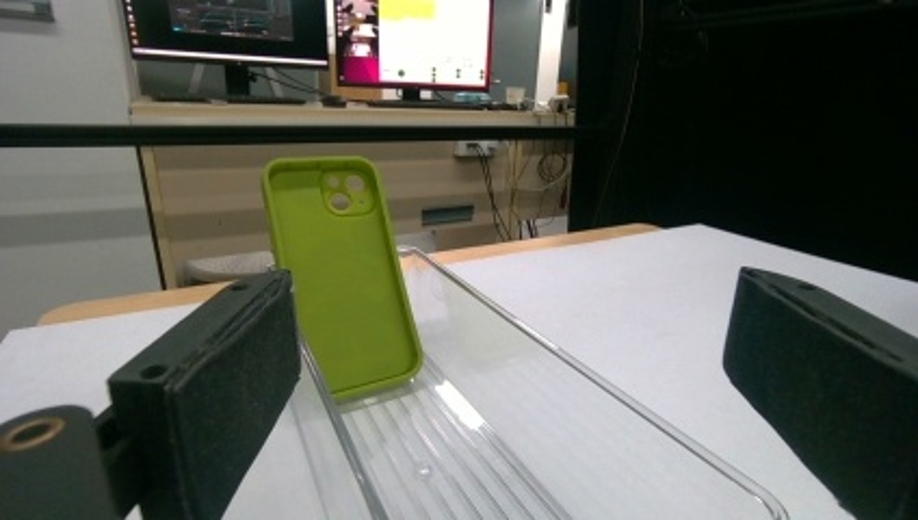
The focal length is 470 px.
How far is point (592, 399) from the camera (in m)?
0.183
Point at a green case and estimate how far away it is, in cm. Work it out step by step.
Position in the image: (332, 243)
Endpoints: (314, 160), (368, 392)
Size in pixels = √((368 - 314)² + (392 - 160)²) = 238 px
True size ≈ 15.3 cm
Depth = focal length · true size / size in pixels = 470 · 15.3 / 238 = 30.2 cm
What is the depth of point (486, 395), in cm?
26.1
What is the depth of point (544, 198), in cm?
191.6
